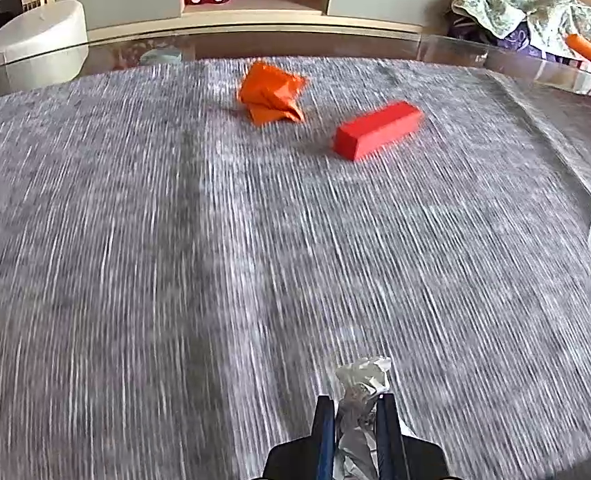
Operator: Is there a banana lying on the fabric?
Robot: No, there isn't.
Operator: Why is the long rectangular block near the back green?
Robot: It's actually red, not green.
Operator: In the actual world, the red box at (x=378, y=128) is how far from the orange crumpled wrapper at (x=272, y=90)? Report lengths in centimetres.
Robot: 8.3 cm
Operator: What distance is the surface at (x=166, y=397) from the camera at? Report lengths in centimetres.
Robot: 17.5 cm
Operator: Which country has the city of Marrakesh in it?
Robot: Morocco
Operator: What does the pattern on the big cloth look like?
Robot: It has a streaky, heathered mix of light and dark grey.
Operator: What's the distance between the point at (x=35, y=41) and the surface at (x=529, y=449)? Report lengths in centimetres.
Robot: 125.7 cm
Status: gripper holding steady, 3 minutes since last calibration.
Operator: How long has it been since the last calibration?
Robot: 3 minutes
